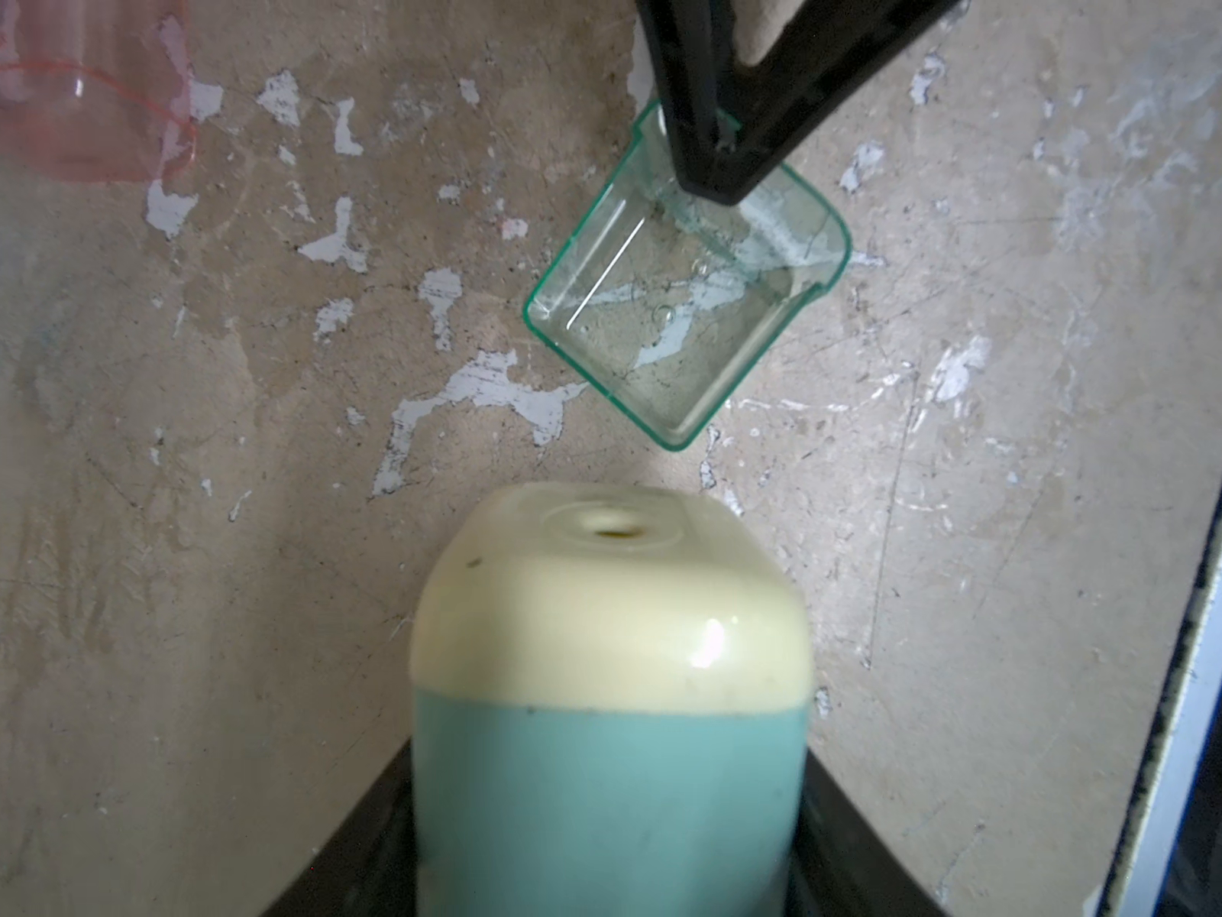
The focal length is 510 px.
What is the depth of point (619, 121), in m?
0.146
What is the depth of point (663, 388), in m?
0.148
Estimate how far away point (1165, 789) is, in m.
0.138
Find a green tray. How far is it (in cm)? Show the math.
Position in the image: (675, 284)
Endpoints: (600, 195), (769, 345)
Apparent span = sqrt((769 - 600)^2 + (345 - 195)^2) = 226 px
Actual span: about 6.3 cm
Distance from the camera = focal length * actual span / apparent span = 510 * 6.3 / 226 = 14.2 cm
